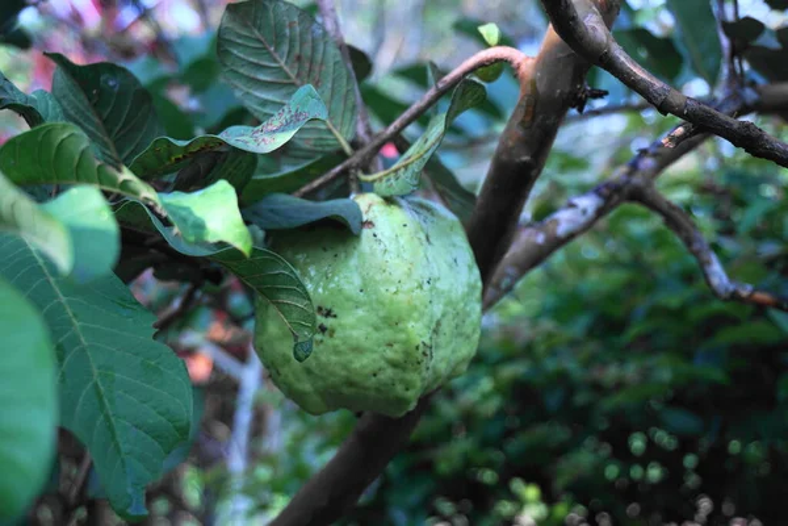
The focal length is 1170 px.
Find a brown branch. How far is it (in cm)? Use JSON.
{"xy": [603, 197], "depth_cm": 66.2}
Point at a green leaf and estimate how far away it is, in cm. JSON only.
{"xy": [234, 137], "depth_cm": 43.6}
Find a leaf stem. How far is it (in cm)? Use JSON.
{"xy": [419, 109], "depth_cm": 51.5}
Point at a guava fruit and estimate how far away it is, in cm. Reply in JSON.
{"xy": [378, 309], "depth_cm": 47.3}
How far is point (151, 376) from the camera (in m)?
0.424
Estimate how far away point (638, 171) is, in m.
0.660
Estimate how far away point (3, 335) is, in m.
0.295
